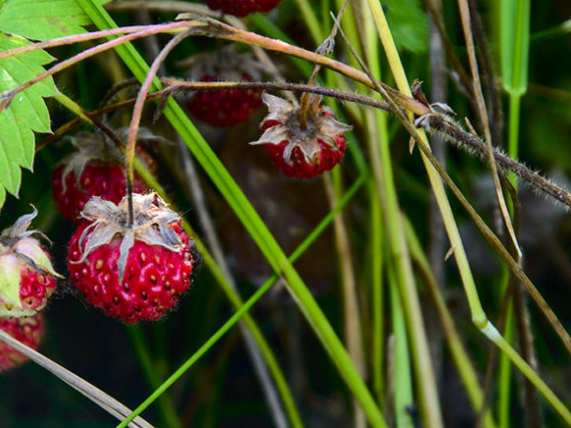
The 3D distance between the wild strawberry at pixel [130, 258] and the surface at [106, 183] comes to 0.023 m.
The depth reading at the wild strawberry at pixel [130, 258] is 0.138 m.
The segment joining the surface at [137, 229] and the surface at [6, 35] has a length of 0.029 m.
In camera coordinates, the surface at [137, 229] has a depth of 0.139 m.
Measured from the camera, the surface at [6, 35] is 0.147 m away.
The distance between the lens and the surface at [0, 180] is 0.143 m.
